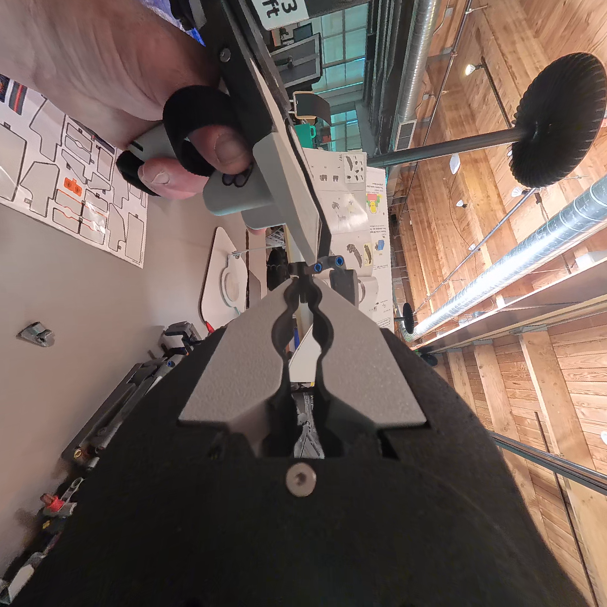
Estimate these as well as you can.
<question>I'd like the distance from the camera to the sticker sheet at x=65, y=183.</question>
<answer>Roughly 235 mm</answer>
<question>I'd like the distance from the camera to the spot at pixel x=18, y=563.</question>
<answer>Roughly 175 mm</answer>
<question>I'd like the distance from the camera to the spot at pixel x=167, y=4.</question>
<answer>Roughly 298 mm</answer>
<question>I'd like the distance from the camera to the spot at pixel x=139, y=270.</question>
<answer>Roughly 311 mm</answer>
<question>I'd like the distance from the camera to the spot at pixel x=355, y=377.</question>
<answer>Roughly 75 mm</answer>
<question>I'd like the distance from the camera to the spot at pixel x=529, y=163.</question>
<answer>Roughly 994 mm</answer>
